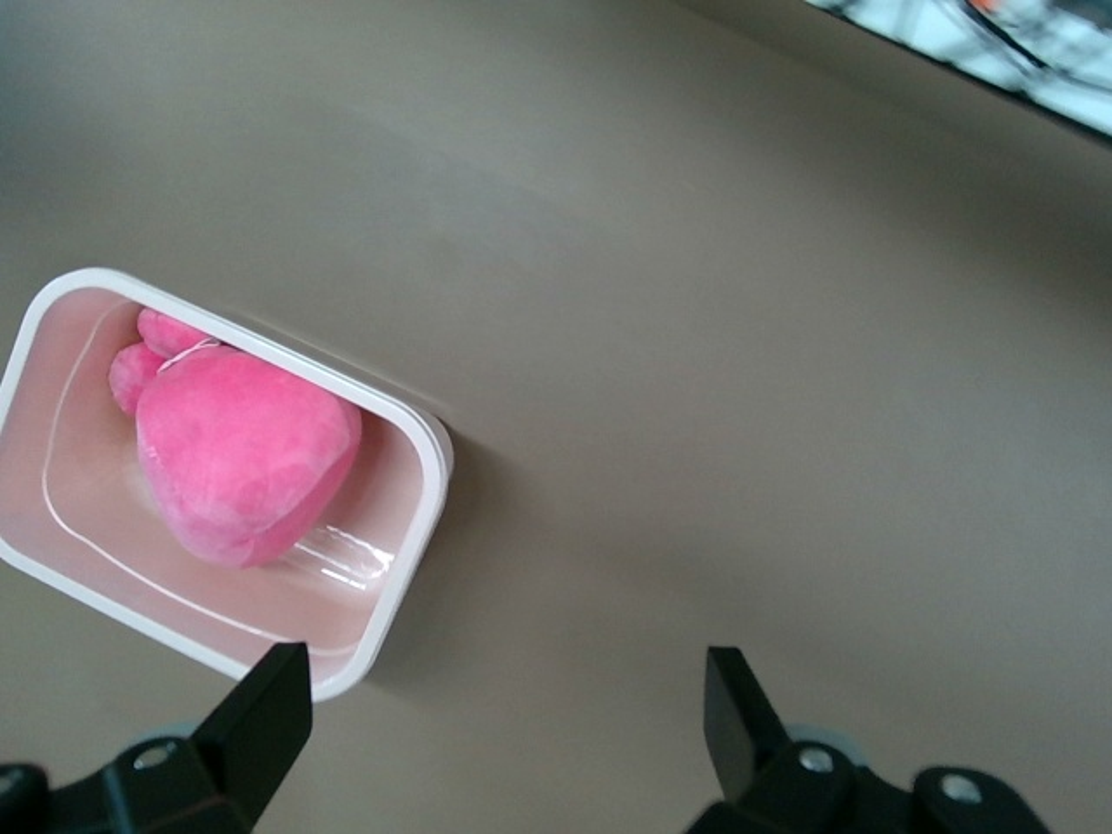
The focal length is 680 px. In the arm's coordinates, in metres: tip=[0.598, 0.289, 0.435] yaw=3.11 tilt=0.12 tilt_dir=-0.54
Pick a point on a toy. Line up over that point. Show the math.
Toy: pixel (249, 447)
Where the gripper would land: (593, 458)
Gap right in the image ≈ -0.253 m
Gap up in the image ≈ 0.021 m
Image right, in the arm's axes = (cos(yaw), sin(yaw)) = (cos(3.11), sin(3.11)) = (-1.000, 0.032)
Image up, in the arm's axes = (-sin(yaw), cos(yaw)) = (-0.032, -1.000)
Move = gap right * image right + gap up * image up = -0.253 * (-1.000, 0.032) + 0.021 * (-0.032, -1.000) = (0.252, -0.029) m
Goal = tip + move = (0.598, 0.289) + (0.252, -0.029) = (0.850, 0.260) m
Length of the move = sqrt(0.252^2 + (-0.029)^2) = 0.254 m
Lined up before the move (within 0.02 m)? 0.254 >= 0.02, so no
